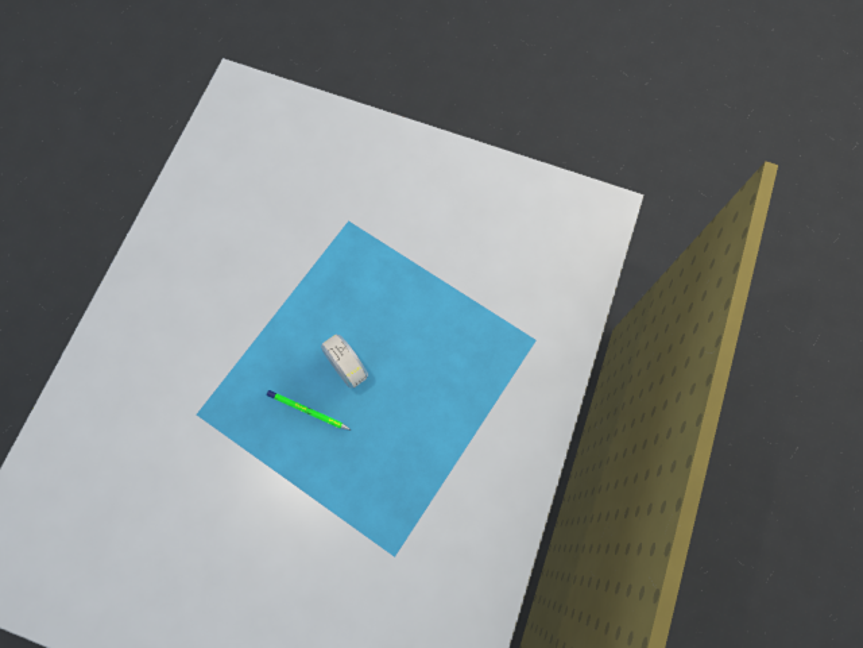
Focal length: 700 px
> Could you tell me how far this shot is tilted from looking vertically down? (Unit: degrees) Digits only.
18
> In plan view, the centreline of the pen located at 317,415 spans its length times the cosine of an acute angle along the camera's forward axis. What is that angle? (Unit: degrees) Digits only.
70
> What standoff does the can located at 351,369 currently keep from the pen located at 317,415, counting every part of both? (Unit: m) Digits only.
0.056
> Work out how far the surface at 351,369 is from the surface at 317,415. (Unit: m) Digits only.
0.105
